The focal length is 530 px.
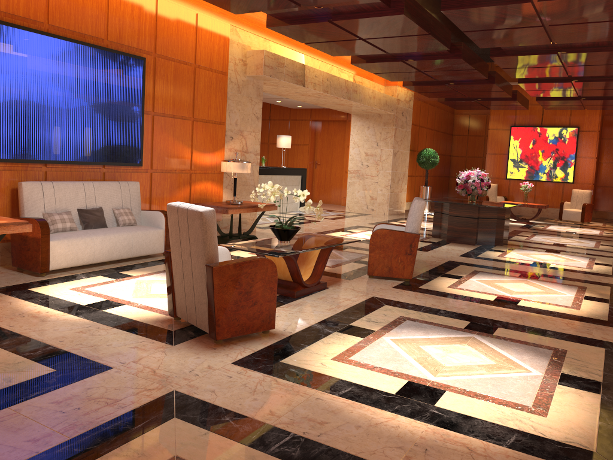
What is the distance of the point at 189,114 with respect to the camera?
26.2 feet

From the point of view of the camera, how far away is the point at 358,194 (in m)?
14.9

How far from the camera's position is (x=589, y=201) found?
51.3ft

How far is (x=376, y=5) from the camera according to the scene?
682cm

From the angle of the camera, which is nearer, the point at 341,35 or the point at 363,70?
the point at 341,35

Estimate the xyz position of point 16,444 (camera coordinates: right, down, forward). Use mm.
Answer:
(-1284, 1044, 2348)

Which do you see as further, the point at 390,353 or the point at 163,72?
the point at 163,72

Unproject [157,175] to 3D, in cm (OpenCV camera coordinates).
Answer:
(-213, -48, 755)

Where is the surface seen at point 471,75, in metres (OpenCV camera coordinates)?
(3.38, -2.73, 10.86)

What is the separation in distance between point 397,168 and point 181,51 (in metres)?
8.34

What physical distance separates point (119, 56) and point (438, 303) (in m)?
4.90

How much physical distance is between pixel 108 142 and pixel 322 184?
11107 mm

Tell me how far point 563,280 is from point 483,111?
14.1 meters

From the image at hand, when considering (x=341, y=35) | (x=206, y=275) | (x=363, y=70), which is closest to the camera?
(x=206, y=275)

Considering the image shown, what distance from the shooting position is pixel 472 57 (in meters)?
9.93

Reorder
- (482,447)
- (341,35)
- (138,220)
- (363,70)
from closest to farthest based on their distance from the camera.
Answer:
1. (482,447)
2. (138,220)
3. (341,35)
4. (363,70)

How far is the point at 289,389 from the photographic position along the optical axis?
3.09 meters

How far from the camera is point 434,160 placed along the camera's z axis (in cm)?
1605

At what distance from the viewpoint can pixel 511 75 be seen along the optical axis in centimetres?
1061

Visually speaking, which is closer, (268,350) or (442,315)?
(268,350)

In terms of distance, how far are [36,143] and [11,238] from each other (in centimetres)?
109

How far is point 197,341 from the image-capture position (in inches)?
149

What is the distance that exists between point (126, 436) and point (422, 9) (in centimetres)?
675
